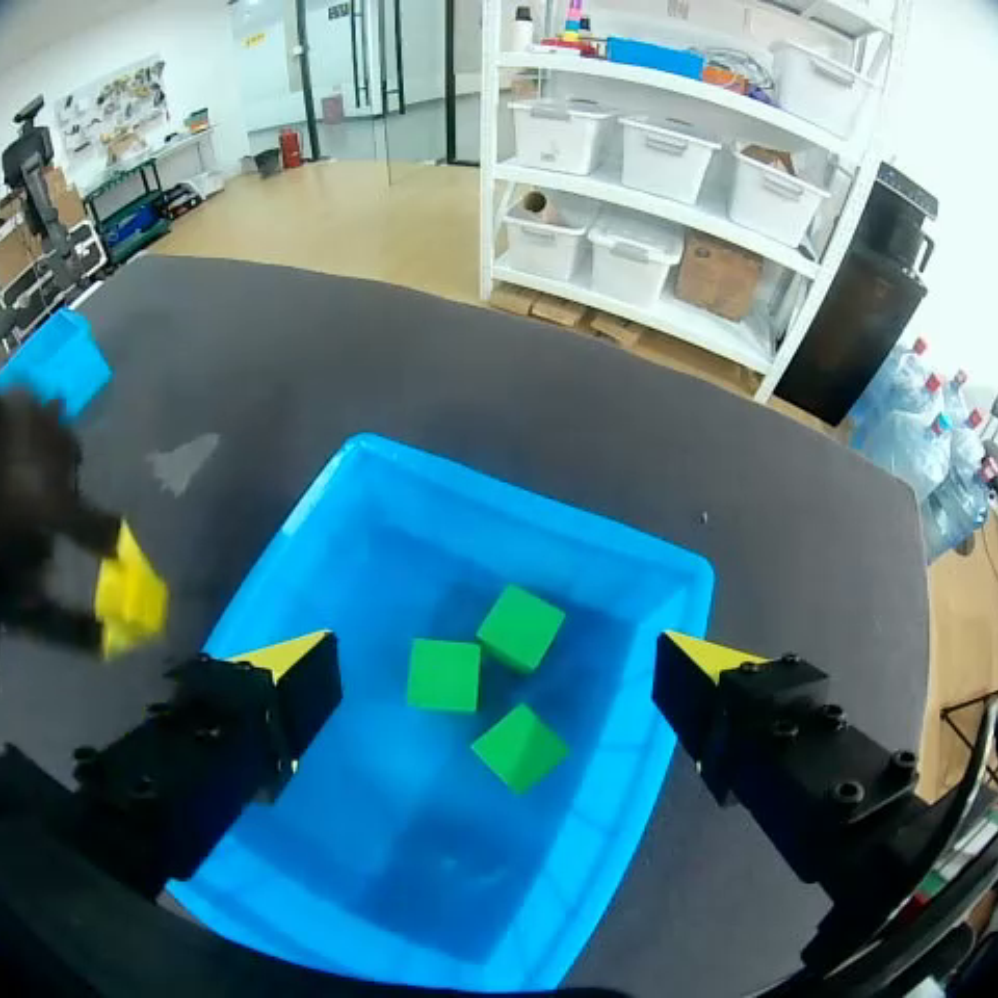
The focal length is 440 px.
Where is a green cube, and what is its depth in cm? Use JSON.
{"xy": [520, 628], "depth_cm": 18.4}
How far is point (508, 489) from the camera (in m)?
0.178
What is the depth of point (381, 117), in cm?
243.4
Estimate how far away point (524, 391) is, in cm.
31.3
